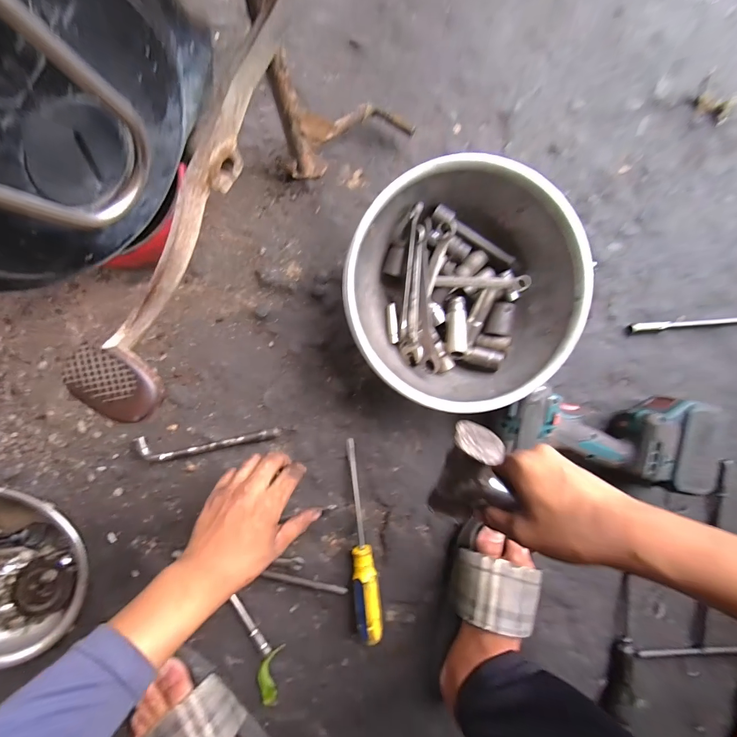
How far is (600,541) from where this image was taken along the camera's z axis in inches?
8.99

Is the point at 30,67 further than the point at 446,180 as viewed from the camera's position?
No

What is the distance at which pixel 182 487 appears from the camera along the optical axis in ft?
1.44

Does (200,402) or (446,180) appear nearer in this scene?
(446,180)

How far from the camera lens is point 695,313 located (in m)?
0.48

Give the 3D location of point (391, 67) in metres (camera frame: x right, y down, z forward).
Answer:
(0.029, -0.377, 0.430)

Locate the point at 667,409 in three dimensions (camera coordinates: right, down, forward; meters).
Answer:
(0.369, 0.051, 0.424)

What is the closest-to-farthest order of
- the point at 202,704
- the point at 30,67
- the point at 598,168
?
the point at 30,67 → the point at 202,704 → the point at 598,168

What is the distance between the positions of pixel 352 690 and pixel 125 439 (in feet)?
1.49

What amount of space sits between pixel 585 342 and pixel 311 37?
0.53 meters

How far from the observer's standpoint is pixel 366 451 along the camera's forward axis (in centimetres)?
45.2

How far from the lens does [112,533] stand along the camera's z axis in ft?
1.43

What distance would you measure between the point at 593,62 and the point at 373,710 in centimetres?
93.0

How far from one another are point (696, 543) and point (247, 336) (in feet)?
1.47

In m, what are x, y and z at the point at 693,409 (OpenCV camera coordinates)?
(0.384, 0.048, 0.406)

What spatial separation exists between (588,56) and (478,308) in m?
0.37

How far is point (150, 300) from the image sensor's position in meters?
0.17

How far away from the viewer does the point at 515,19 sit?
44.4 cm

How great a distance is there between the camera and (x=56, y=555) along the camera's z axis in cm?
41.5

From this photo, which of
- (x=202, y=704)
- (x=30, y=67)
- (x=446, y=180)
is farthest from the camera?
(x=202, y=704)

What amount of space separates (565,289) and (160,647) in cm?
50.5

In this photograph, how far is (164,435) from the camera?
1.426 ft
